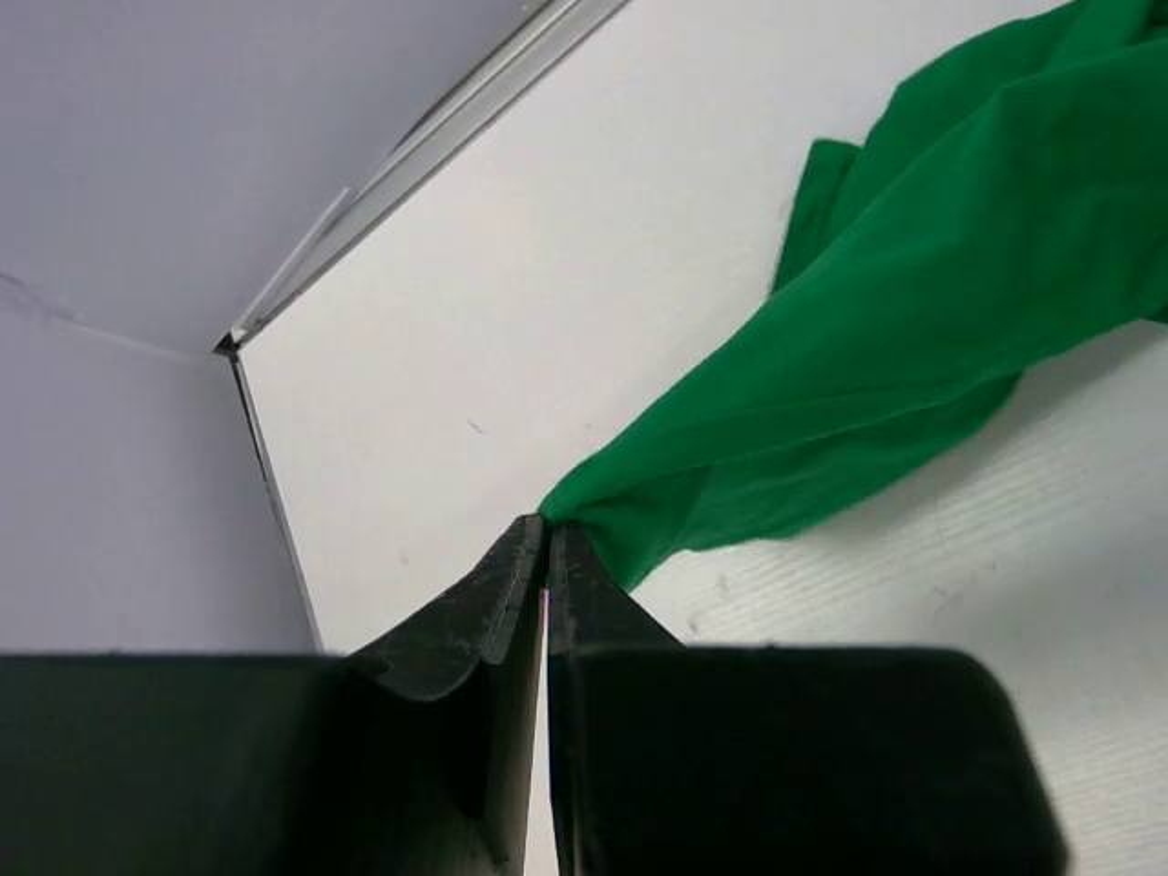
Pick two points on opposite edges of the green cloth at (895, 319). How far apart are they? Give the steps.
Actual span ≈ 15.7 cm
Edges: (803, 179), (971, 433)
Span in the image = √((971 − 803)² + (433 − 179)²) = 305 px
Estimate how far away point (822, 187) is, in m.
0.371
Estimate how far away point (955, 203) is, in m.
0.209
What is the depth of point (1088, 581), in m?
0.308
